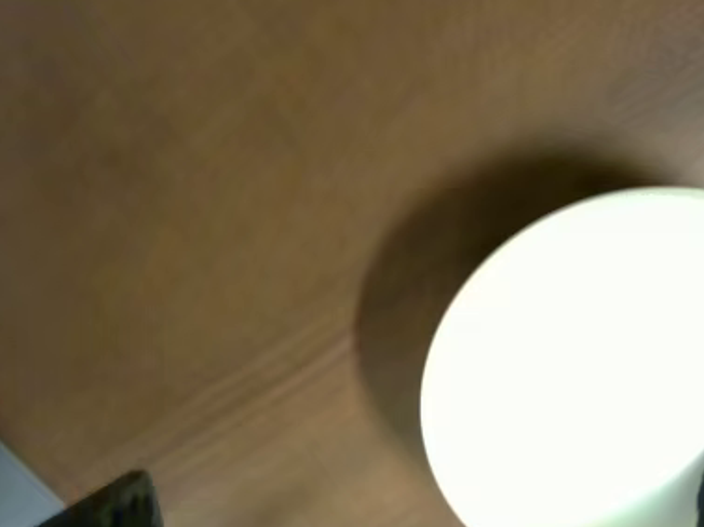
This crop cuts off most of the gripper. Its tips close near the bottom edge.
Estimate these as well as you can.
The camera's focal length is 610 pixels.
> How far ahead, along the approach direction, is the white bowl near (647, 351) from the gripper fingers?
Around 8.0 inches forward.
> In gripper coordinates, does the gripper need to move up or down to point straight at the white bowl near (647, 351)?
The gripper should go down.
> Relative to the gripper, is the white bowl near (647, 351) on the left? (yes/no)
No.
